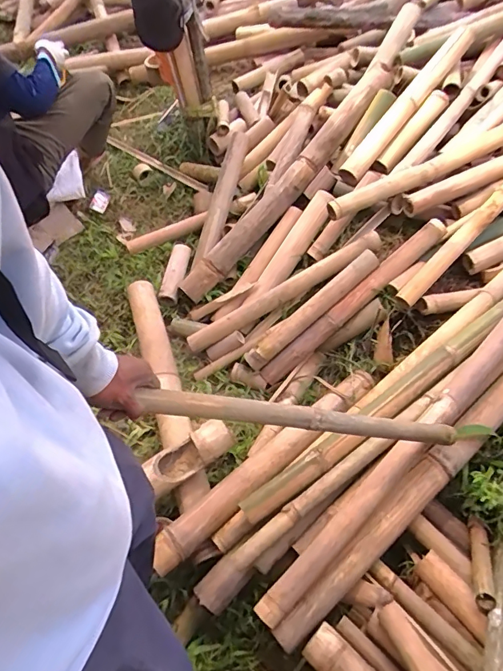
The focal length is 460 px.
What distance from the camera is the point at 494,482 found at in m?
1.007

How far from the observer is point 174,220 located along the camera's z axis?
1.716m

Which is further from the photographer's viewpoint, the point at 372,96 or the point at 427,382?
the point at 372,96

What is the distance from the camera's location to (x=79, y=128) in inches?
59.04

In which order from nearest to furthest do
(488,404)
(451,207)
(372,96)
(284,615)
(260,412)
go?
(260,412), (284,615), (488,404), (451,207), (372,96)

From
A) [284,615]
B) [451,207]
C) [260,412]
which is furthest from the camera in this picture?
[451,207]

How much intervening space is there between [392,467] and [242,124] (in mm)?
1384

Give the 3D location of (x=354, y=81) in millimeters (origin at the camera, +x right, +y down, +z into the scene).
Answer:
(381, -935, 1686)

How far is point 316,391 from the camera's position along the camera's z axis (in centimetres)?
129.9

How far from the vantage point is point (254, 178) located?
5.434 ft

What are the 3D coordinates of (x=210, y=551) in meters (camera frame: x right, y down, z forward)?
(-0.093, 0.494, 1.048)

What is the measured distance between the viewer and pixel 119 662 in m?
0.472

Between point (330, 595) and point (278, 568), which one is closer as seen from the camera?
point (330, 595)

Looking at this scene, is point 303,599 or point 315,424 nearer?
point 315,424

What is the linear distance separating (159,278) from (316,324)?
0.582 meters

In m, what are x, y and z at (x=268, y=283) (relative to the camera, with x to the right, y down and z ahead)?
(0.056, -0.170, 1.489)

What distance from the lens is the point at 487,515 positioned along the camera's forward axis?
40.20 inches

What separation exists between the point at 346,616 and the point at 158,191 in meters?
1.545

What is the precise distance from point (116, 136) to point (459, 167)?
1.456 m

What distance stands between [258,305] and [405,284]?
0.422 metres

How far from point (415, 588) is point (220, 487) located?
473mm

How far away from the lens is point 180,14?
1444 millimetres

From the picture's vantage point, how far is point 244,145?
160.5 centimetres
